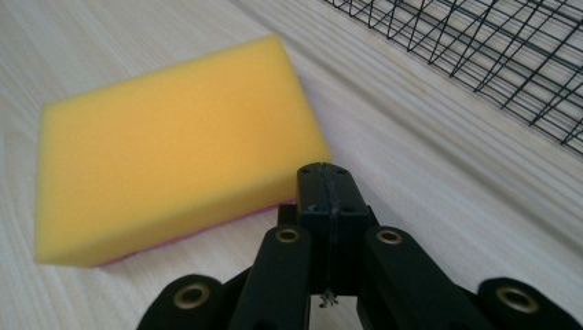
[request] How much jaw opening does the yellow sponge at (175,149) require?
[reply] 7.0 cm
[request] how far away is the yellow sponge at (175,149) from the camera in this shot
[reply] 11.2 cm
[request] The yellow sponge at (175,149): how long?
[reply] 10.7 cm
